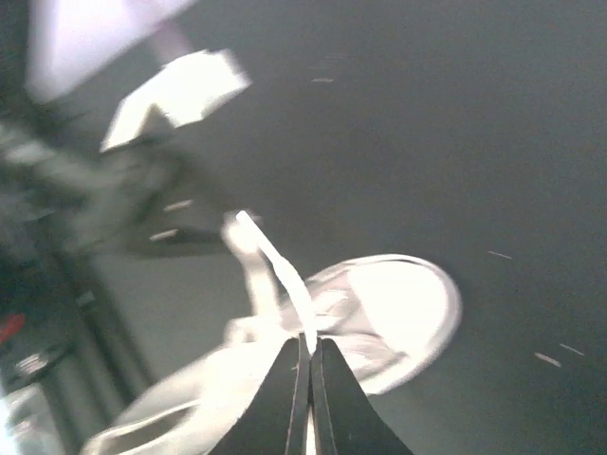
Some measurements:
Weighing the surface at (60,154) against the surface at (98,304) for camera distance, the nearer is the surface at (60,154).
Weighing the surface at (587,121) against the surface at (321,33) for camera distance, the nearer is the surface at (587,121).
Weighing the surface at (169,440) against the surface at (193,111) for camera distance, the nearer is the surface at (193,111).
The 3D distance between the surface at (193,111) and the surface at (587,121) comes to 33.6cm.
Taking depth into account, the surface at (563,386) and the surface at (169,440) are 28.1cm apart.
